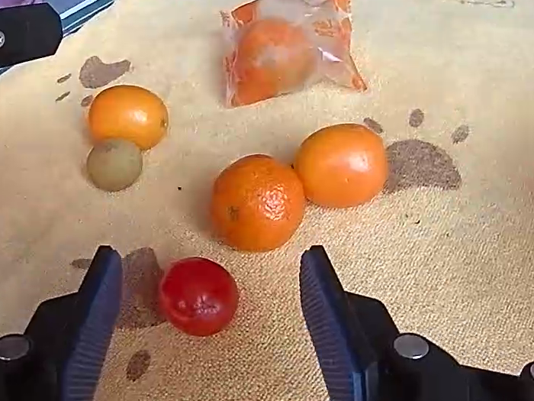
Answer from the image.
Prompt: To touch the bagged orange located at 280,52, would the camera have to travel farther than the red tomato located at 197,295 is from it?
Response: yes

Prompt: Which side, right or left, should the arm veer to deliberately nudge the yellow towel located at 480,250?
Response: right

Prompt: If the arm carries something sideways from the red tomato located at 197,295 to the bagged orange located at 280,52, which direction does it move across the picture, right or left?
Response: right

Prompt: If the photo were cut vertically halfway between the red tomato located at 197,295 and the bagged orange located at 280,52, would the bagged orange located at 280,52 be on the right or left piece?
Response: right

Prompt: Were both items moved onto the same ray from the camera without changing their distances, which would be the occluder, the bagged orange located at 280,52 or the red tomato located at 197,295?
Response: the red tomato

